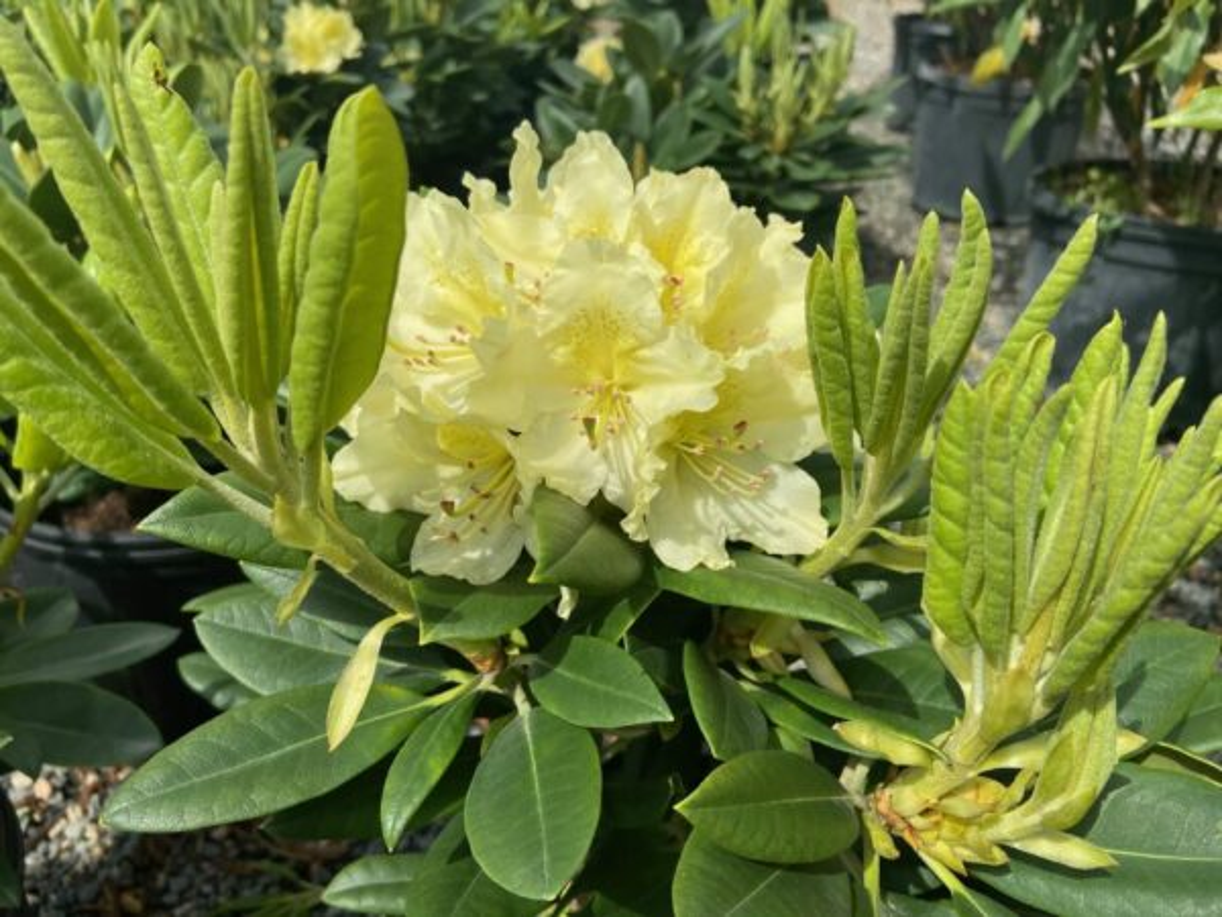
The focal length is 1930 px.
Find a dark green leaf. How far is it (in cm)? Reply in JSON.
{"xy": [259, 759], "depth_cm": 65.4}
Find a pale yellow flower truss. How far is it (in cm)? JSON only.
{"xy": [591, 365], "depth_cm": 62.6}
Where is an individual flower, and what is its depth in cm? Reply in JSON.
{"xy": [736, 473], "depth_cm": 64.9}
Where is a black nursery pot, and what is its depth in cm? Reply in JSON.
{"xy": [982, 143], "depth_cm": 276.7}
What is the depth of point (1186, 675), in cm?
66.7
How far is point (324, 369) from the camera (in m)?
0.534
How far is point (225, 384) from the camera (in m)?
0.555
